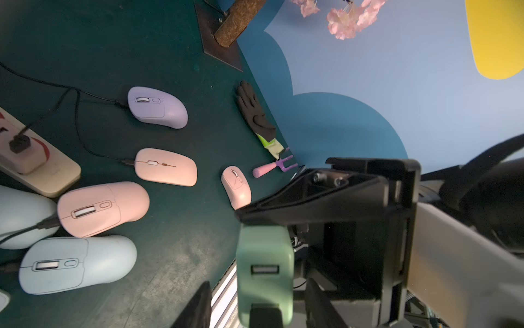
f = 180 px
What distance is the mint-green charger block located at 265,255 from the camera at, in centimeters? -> 8.4
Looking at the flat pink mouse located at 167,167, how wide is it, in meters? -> 0.055
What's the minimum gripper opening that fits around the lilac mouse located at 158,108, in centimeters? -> 5.9
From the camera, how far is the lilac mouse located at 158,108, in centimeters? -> 33.0
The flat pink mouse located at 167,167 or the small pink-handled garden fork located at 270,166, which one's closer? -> flat pink mouse
